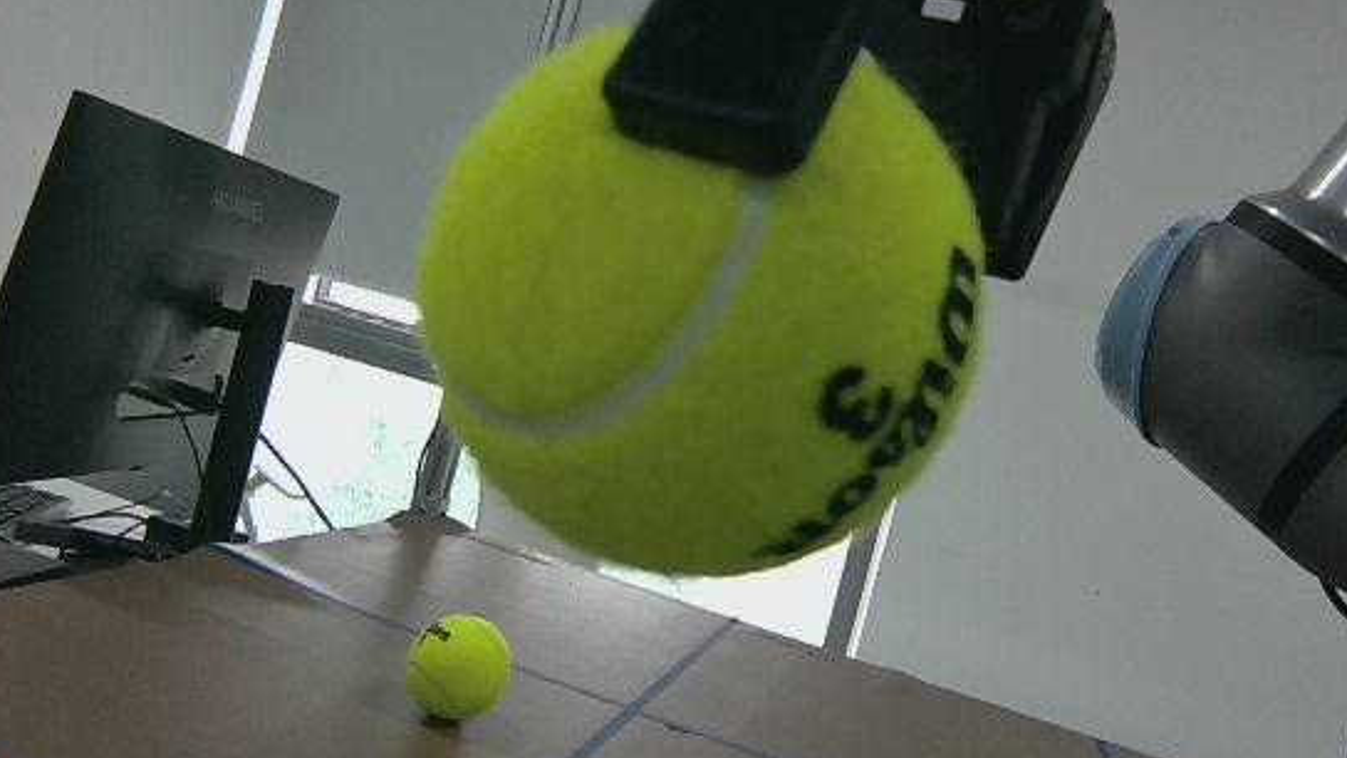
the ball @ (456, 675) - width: 66 mm
